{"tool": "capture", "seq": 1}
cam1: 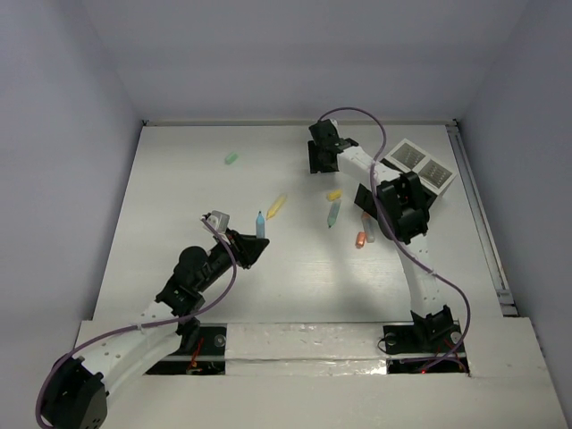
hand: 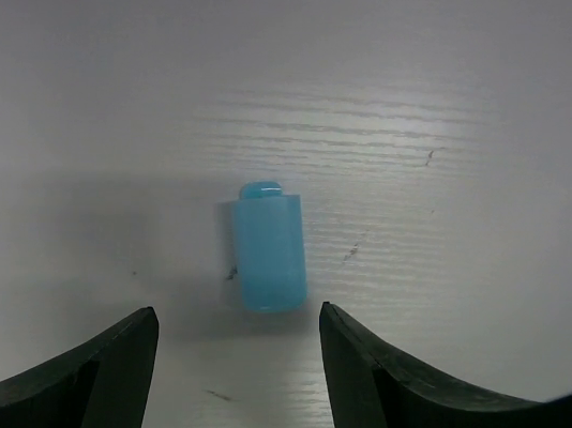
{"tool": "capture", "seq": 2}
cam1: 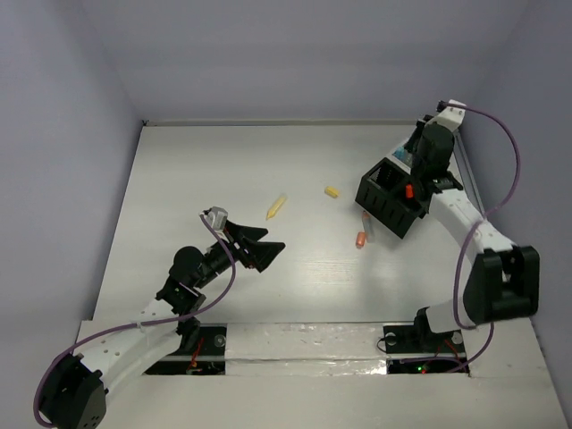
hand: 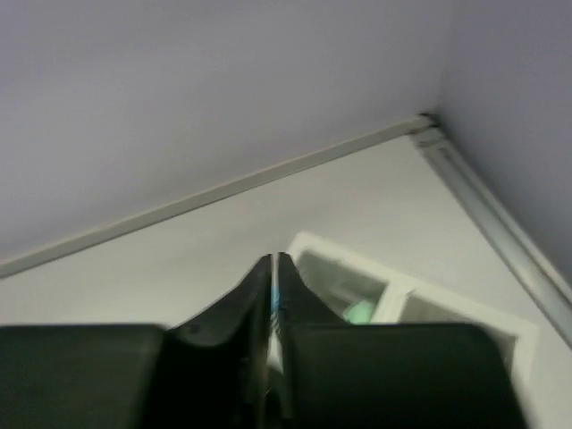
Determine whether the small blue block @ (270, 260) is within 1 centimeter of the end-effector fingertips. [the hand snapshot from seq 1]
No.
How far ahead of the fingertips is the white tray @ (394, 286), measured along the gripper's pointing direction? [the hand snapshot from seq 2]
Approximately 4.6 centimeters.
